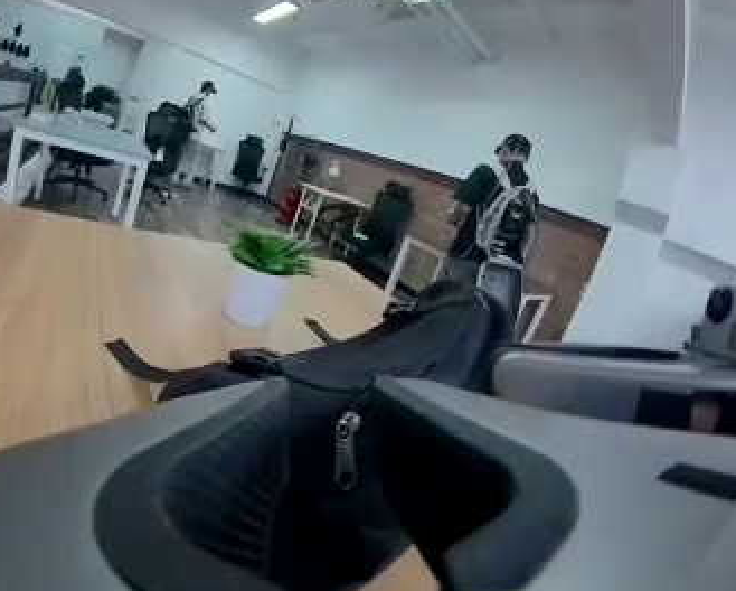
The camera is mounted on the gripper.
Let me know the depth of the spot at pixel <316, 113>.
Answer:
4.511 m
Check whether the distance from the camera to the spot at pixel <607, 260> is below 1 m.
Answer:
No
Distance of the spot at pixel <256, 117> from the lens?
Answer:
4.783 m
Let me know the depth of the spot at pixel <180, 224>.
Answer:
2.933 m
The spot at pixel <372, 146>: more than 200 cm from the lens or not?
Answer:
Yes
